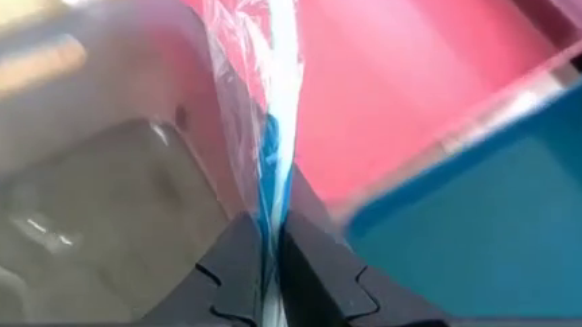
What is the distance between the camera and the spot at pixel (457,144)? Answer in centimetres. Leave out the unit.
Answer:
18.4
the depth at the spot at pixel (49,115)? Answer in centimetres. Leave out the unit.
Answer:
20.9
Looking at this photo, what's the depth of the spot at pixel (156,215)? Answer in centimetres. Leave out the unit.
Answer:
20.4
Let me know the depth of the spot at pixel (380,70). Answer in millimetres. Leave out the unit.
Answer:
275
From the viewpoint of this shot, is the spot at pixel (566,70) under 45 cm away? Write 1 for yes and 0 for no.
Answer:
1
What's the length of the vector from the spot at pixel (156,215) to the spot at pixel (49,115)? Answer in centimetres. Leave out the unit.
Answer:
7.7
